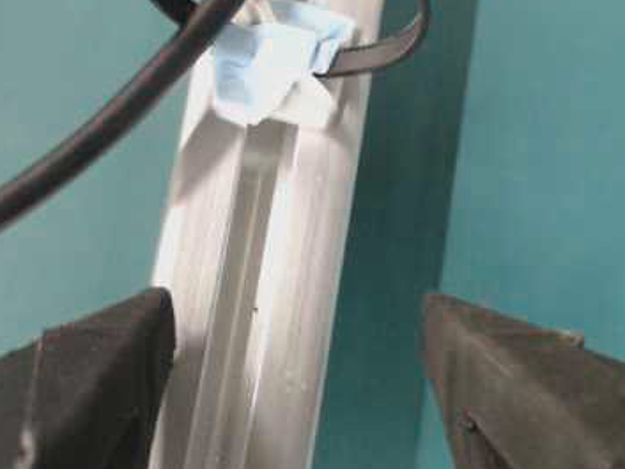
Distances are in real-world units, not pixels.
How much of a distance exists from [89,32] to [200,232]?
57 millimetres

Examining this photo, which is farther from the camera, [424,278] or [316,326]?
[424,278]

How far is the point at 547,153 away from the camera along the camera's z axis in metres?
0.222

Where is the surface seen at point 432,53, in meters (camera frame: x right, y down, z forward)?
(0.023, -0.035, 0.225)

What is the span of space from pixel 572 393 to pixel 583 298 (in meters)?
0.117

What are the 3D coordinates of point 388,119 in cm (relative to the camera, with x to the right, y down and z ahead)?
(1.4, -2.2, 22.1)

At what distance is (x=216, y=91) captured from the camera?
18.5 centimetres

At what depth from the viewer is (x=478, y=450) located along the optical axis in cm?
13.0

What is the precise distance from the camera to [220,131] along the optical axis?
18.9 cm

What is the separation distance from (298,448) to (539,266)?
2.53 inches

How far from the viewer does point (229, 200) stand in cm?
18.7

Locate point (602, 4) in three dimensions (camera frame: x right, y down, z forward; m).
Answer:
(0.057, -0.045, 0.232)

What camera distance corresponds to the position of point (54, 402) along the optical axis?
9.5cm

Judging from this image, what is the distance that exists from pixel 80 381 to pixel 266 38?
9.3 cm

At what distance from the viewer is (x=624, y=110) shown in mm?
226

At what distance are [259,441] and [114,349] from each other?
0.067 meters

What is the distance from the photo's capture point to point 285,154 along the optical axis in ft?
0.621

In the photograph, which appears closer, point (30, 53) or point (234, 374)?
point (234, 374)

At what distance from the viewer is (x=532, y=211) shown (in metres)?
0.218

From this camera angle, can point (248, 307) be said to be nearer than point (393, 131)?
Yes
